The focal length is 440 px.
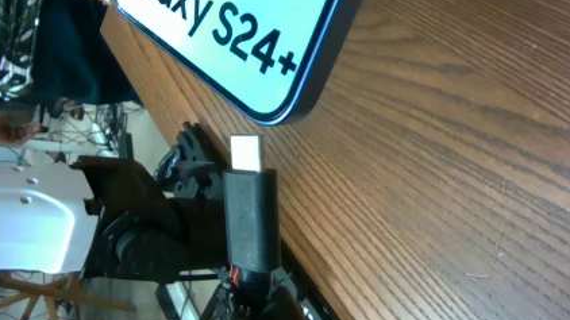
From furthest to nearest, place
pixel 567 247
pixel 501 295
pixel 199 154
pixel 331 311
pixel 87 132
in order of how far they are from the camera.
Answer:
1. pixel 87 132
2. pixel 199 154
3. pixel 331 311
4. pixel 501 295
5. pixel 567 247

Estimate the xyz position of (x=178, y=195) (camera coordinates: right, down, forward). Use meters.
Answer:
(-0.116, 0.038, 0.476)

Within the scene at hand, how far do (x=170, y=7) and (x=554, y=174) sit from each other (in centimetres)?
23.6

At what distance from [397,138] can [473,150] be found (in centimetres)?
5.6

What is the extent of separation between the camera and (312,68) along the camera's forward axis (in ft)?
0.262

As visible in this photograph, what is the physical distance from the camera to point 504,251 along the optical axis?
265mm

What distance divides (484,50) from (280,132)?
0.189m

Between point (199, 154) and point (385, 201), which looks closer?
point (385, 201)

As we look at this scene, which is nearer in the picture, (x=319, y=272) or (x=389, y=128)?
(x=389, y=128)

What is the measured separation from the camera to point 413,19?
32.2 cm

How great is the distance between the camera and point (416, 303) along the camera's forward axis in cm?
30.1

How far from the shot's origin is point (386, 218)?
322mm

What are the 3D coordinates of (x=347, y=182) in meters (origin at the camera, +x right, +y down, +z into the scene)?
(0.049, 0.018, 0.351)

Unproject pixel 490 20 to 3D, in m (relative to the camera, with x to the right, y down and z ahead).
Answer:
(0.132, -0.089, 0.283)

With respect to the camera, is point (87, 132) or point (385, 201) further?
point (87, 132)

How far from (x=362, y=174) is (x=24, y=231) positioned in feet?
0.776

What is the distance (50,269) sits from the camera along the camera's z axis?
284mm

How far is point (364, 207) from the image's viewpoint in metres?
0.338

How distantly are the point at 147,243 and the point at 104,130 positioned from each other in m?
2.556

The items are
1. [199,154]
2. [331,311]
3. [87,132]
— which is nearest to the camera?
[331,311]

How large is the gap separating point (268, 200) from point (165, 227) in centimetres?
25.1

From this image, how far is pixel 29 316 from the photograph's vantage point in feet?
7.347

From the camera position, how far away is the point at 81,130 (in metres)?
2.918
